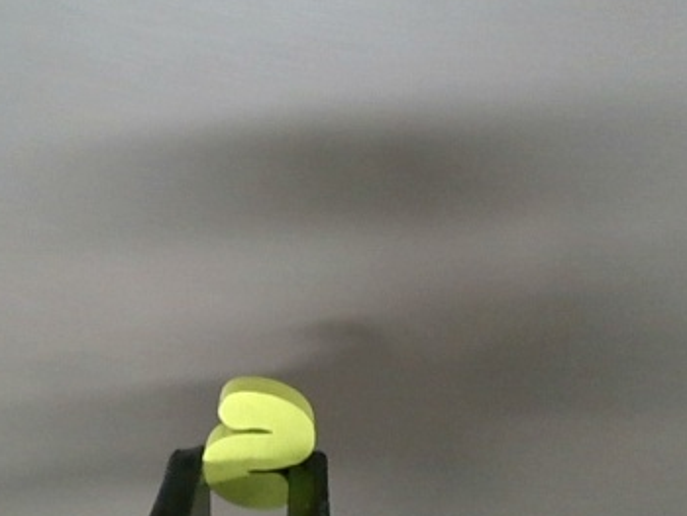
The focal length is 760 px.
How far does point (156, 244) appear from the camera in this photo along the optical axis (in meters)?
0.21

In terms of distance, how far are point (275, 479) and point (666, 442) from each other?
13.2cm

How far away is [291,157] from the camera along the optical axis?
0.669 feet

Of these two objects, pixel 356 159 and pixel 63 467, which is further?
pixel 63 467

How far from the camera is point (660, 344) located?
0.719 feet

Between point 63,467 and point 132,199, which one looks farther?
point 63,467

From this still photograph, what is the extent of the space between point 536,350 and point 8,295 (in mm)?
151

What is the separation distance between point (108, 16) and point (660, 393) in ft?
0.60

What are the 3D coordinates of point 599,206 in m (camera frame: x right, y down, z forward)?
(0.069, -0.014, 0.208)

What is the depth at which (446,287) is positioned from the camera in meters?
0.21

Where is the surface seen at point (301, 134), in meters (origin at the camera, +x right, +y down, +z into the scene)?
(-0.011, -0.033, 0.202)

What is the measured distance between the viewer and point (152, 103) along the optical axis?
20.0cm

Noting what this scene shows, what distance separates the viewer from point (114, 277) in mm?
213

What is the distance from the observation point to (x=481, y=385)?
22.2cm

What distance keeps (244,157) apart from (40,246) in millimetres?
64

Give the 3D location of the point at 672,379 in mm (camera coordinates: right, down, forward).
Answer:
(92, 34, 222)

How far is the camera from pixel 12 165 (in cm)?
20.4

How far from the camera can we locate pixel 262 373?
0.22 meters

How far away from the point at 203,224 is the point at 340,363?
5.6 cm
